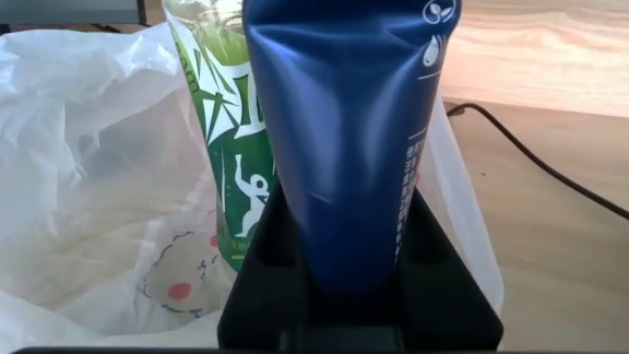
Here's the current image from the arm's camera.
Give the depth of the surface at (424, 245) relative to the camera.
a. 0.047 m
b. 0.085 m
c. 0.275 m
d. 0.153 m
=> b
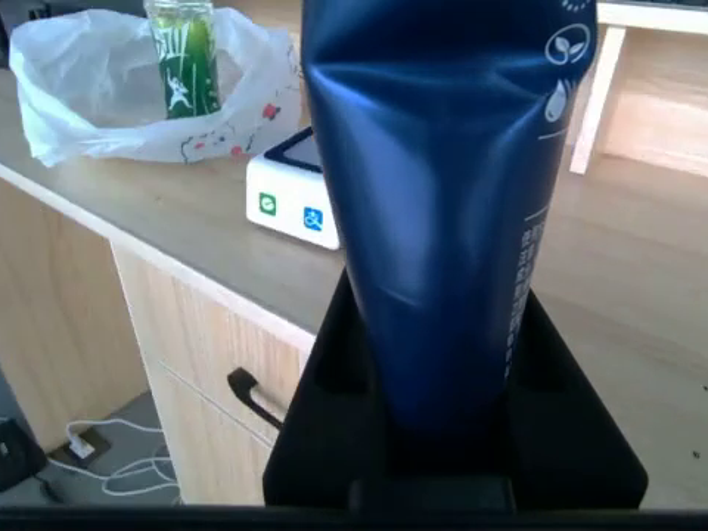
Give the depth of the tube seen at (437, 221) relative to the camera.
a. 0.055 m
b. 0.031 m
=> a
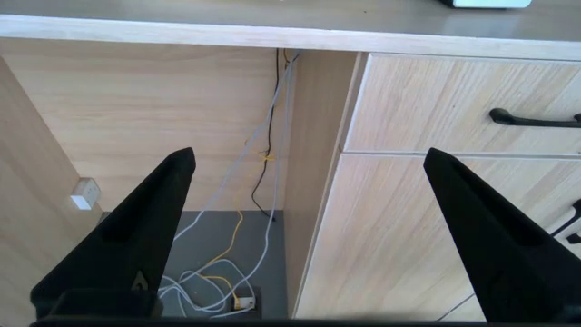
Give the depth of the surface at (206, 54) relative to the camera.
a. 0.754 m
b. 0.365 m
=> a
